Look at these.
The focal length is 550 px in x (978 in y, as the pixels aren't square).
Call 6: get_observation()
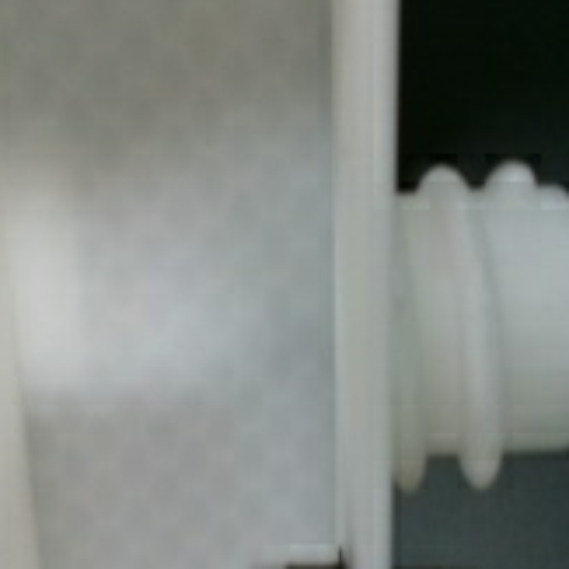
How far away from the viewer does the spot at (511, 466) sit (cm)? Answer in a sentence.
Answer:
Its depth is about 11.6cm.
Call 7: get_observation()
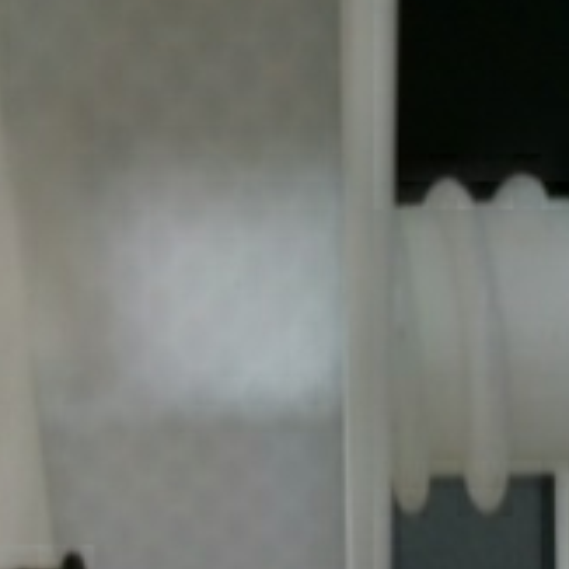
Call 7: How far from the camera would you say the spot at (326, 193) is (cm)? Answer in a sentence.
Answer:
The camera is 9.9cm from the spot at (326, 193).
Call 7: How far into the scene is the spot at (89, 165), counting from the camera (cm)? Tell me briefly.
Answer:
Roughly 10.0cm from the viewpoint.
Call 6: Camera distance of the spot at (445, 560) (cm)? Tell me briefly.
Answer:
11.8cm or so.
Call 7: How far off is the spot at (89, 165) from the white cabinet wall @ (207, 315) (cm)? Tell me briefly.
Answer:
Best guess: 2.5cm.
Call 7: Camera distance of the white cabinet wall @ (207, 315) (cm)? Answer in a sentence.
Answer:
It's 10.4cm away.
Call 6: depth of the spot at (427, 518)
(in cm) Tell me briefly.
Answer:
Estimated at 11.7cm.
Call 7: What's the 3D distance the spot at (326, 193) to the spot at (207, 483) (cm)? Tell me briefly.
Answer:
approx 4.1cm
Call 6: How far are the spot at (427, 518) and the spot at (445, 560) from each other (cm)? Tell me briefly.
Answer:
Looks like 0.7cm.
